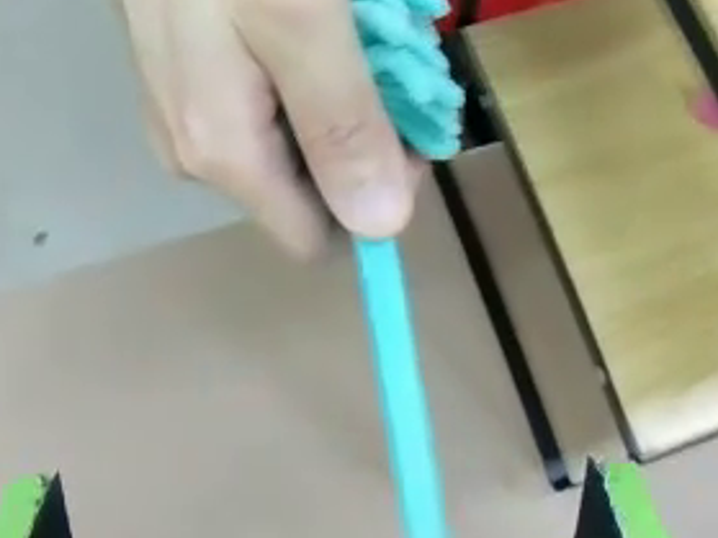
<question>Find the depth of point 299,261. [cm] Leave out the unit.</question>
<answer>54</answer>
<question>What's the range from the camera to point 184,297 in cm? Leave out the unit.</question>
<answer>54</answer>
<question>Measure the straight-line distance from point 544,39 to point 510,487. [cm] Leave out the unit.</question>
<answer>24</answer>
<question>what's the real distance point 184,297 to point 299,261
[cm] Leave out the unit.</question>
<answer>7</answer>
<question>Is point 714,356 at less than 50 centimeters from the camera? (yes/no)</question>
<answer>yes</answer>
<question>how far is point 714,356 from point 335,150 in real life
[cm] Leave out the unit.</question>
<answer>22</answer>
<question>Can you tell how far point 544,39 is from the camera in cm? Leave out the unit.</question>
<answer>40</answer>
